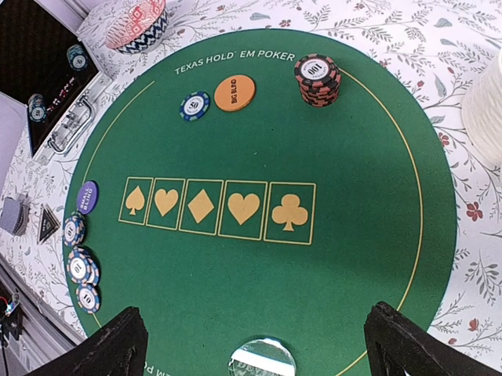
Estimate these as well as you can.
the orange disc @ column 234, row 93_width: 4.8 cm.
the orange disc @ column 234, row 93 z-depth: 29.0 cm.
